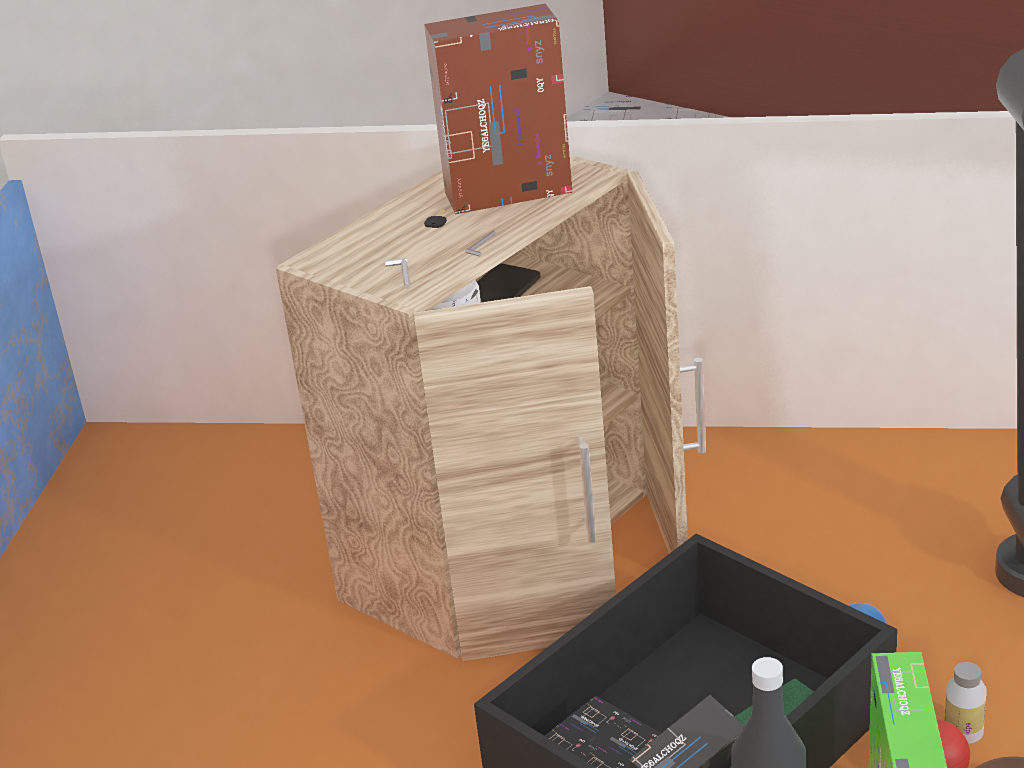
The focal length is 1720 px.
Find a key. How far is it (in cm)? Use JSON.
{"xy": [436, 220], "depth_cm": 212.2}
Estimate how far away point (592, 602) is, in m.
2.177
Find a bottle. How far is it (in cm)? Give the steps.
Pixel: (966, 701)
Opposite edges: (963, 733), (968, 662)
Apparent size = √((968 − 963)² + (733 − 662)²) = 71 px
Physical size ≈ 8.5 cm
Distance from the camera = focal length × physical size ÷ apparent size = 1720 × 8.5 ÷ 71 = 205.9 cm
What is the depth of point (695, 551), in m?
2.176
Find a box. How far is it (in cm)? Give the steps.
Pixel: (500, 107)
Opposite edges: (490, 13), (513, 203)
Apparent size = √((513 − 490)² + (203 − 13)²) = 191 px
Physical size ≈ 23.5 cm
Distance from the camera = focal length × physical size ÷ apparent size = 1720 × 23.5 ÷ 191 = 211.6 cm
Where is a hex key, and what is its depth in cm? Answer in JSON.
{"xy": [403, 267], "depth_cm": 201.8}
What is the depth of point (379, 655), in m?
2.227
